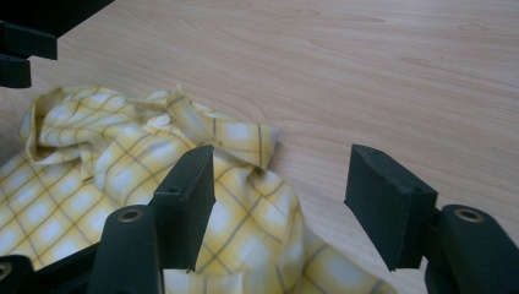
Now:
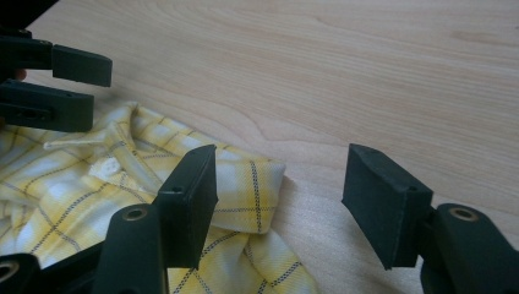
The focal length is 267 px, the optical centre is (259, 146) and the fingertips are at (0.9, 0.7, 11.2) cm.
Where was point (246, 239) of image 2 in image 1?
[251, 169]
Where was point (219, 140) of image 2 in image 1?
[232, 117]
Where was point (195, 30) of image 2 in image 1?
[216, 42]
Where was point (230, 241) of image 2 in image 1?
[242, 167]
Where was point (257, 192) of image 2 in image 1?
[261, 142]
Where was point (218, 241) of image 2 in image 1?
[234, 167]
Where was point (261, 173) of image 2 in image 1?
[264, 132]
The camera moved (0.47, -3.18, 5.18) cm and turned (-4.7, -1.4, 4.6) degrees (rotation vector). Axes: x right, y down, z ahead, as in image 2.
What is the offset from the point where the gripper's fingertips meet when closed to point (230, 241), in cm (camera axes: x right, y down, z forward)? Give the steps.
In image 1: (242, 167)
Lens distortion: small
Corrected for the turn = (242, 167) rotated by (4.7, 1.4, -4.6) degrees = (249, 146)
Disparity in y = 146 - 241 = -95 px
Pixels from centre = 146 - 146 = 0 px
Depth = (focal length × move down - pixels from centre × move ahead) / disparity = (267 × (-3.18) - 0 × 5.18) / (-95) = (-849.06 - 0) / (-95) = -849.06 / (-95) = 8.9 cm
Right of the camera = (x - centre x) × depth / focal length = (230 - 259) × 8.9 / 267 = -1.0 cm
Down from the camera = (y - centre y) × depth / focal length = (241 - 146) × 8.9 / 267 = 3.2 cm
From the fingertips = (right, down, depth) - fingertips = (-1.0, 3.2, 8.9) - (0.9, 0.7, 11.2) = (-1.9, 2.5, -2.3) cm
Between the fingers? maybe
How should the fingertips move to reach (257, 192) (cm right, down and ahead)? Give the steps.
In image 1: (261, 142)
Lens distortion: small
Corrected for the turn = (261, 142) rotated by (4.7, 1.4, -4.6) degrees = (266, 120)
Disparity in y = 120 - 192 = -72 px
Pixels from centre = 120 - 146 = -26 px
Depth = (focal length × move down - pixels from centre × move ahead) / disparity = (267 × (-3.18) - (-26) × 5.18) / (-72) = (-849.06 - (-134.68)) / (-72) = -714.38 / (-72) = 9.9 cm
Right of the camera = (x - centre x) × depth / focal length = (257 - 259) × 9.9 / 267 = -0.1 cm
Down from the camera = (y - centre y) × depth / focal length = (192 - 146) × 9.9 / 267 = 1.7 cm
From the fingertips = (right, down, depth) - fingertips = (-0.1, 1.7, 9.9) - (0.9, 0.7, 11.2) = (-1.0, 1.0, -1.3) cm
Between the fingers? yes
